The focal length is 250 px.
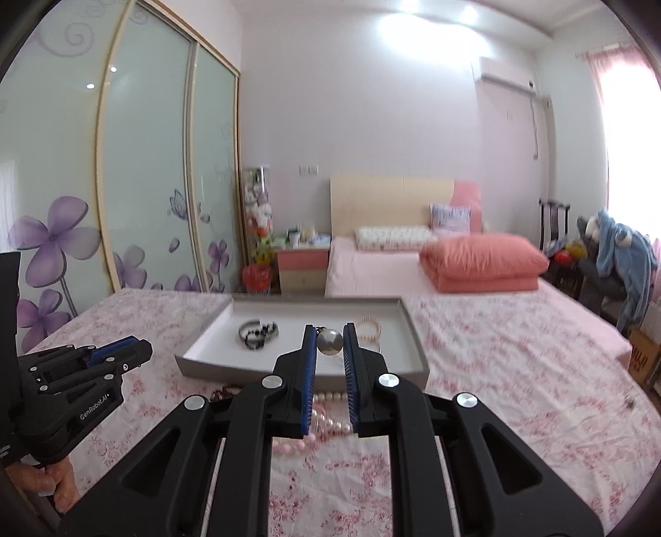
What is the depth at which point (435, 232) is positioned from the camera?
2.085 metres

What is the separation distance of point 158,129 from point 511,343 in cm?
177.0

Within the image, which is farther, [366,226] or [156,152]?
[366,226]

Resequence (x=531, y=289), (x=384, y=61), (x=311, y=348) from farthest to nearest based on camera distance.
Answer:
1. (x=384, y=61)
2. (x=531, y=289)
3. (x=311, y=348)

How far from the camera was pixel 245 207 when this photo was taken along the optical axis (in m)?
2.217

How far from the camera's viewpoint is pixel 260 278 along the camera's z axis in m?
2.099

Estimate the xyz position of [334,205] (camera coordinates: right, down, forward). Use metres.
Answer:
(0.037, -0.569, 2.268)

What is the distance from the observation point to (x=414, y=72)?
1.866m

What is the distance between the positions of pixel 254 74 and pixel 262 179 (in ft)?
3.879

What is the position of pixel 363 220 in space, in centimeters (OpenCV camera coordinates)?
(30.8, -43.4, 228.9)

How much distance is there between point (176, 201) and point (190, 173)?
0.227m

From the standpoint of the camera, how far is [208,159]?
168.9 cm

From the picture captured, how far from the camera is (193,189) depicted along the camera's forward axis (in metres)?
1.494

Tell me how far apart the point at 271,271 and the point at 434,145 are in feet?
6.394

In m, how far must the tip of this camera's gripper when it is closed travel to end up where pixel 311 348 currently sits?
0.032

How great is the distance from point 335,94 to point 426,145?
38.98 inches

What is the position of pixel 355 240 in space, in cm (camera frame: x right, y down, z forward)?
(22.5, -24.7, 222.9)

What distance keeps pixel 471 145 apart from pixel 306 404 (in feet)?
9.083

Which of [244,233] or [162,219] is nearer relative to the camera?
[162,219]

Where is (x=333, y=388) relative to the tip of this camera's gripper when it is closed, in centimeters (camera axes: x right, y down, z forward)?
(0.3, 10.1, 14.0)

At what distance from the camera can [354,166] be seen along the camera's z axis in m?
2.222

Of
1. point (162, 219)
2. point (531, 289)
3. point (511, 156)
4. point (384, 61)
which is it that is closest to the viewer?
point (531, 289)

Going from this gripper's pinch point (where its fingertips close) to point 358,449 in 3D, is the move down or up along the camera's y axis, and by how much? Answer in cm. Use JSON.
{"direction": "down", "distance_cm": 13.7}

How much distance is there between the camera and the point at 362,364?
0.085m

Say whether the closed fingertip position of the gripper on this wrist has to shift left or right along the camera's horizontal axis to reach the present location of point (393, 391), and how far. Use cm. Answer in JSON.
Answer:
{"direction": "right", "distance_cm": 1.8}

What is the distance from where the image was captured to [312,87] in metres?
1.988
